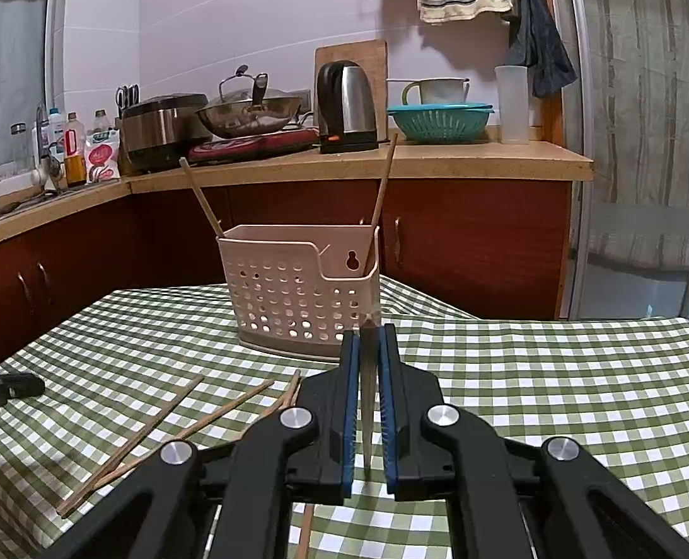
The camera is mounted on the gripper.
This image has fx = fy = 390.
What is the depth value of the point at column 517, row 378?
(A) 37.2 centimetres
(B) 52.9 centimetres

A

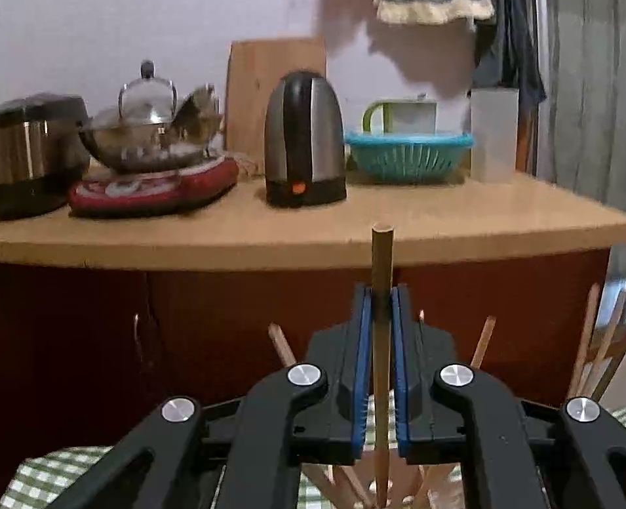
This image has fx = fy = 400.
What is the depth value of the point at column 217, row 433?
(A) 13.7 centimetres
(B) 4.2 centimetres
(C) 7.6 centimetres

C

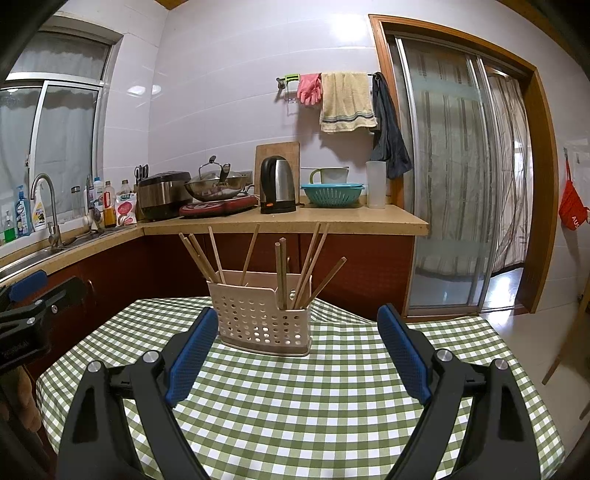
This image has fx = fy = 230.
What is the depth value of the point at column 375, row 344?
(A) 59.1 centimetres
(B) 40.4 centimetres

B

